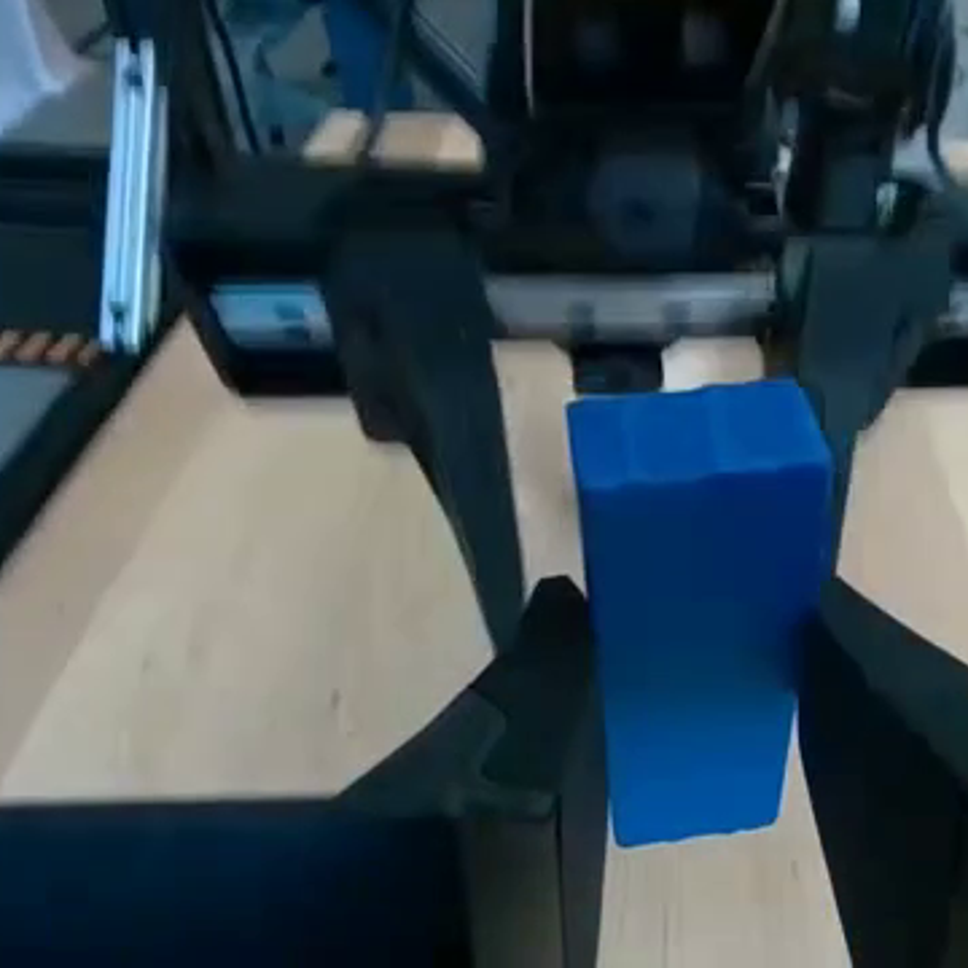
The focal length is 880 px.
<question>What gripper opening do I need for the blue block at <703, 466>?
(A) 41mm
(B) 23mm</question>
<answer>B</answer>
